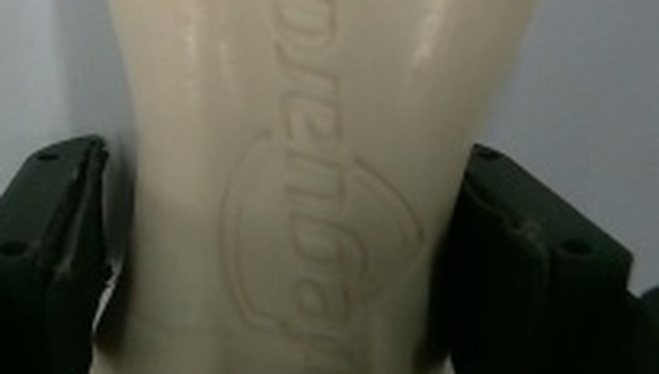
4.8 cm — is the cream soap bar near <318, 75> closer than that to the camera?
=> No
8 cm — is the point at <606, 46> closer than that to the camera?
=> No
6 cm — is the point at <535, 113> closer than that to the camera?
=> No
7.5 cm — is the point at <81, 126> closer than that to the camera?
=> No
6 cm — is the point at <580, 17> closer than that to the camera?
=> No
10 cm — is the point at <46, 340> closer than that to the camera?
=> Yes
